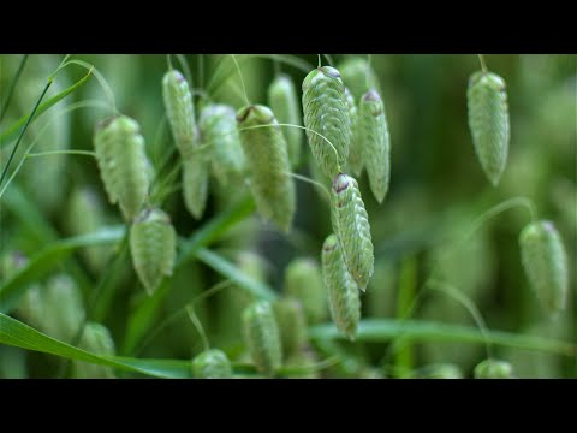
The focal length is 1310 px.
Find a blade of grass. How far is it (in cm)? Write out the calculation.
Pixel: (183, 259)
Edges: (120, 351), (248, 197)
Apparent size = √((248 - 120)² + (351 - 197)²) = 200 px
Real size ≈ 2.8 cm
Depth = focal length · real size / apparent size = 1310 · 2.8 / 200 = 18.3 cm
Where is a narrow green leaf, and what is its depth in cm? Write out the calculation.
Pixel: (235, 274)
Edges: (197, 251), (274, 298)
Apparent size = √((274 - 197)² + (298 - 251)²) = 90 px
Real size ≈ 1.4 cm
Depth = focal length · real size / apparent size = 1310 · 1.4 / 90 = 20.4 cm
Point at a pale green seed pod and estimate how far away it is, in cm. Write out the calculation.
Pixel: (267, 165)
Edges: (253, 106), (286, 231)
Apparent size = √((286 - 253)² + (231 - 106)²) = 129 px
Real size ≈ 1.6 cm
Depth = focal length · real size / apparent size = 1310 · 1.6 / 129 = 16.2 cm
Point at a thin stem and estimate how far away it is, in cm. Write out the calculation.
Pixel: (468, 307)
Edges: (436, 280), (492, 357)
Apparent size = √((492 - 436)² + (357 - 280)²) = 95 px
Real size ≈ 1.3 cm
Depth = focal length · real size / apparent size = 1310 · 1.3 / 95 = 17.9 cm
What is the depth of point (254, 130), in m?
0.16
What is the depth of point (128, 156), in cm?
15.4
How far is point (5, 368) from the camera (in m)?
0.21
